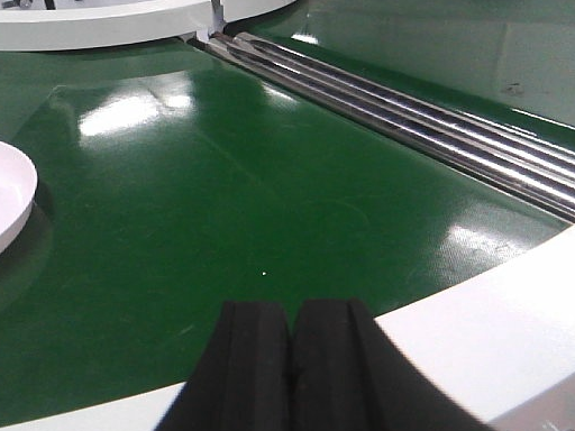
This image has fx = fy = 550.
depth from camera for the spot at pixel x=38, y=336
Around 0.29 m
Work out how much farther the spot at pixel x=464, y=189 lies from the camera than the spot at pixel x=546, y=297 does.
Around 0.14 m
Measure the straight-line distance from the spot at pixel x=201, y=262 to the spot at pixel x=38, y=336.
Around 0.10 m
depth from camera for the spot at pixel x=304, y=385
Around 0.09 m
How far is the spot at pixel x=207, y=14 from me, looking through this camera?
Around 0.66 m
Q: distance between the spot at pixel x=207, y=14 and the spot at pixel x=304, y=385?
Around 0.64 m
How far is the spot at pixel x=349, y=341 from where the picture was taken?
Around 0.10 m
